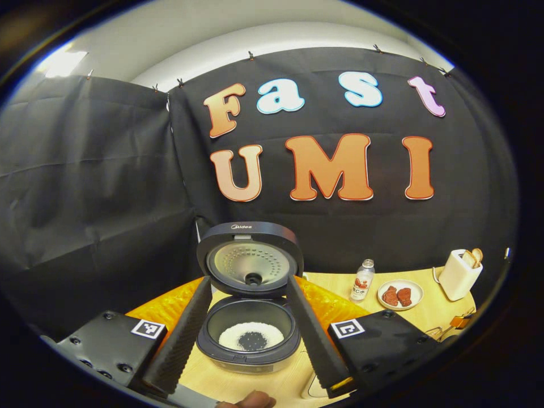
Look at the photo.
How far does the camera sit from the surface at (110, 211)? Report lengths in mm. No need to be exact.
564 mm

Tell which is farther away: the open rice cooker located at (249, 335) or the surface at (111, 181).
the surface at (111, 181)

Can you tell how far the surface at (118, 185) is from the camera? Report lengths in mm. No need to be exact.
622 mm

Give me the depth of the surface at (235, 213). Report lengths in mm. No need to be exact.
1026 mm

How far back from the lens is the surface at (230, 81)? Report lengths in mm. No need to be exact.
829 mm

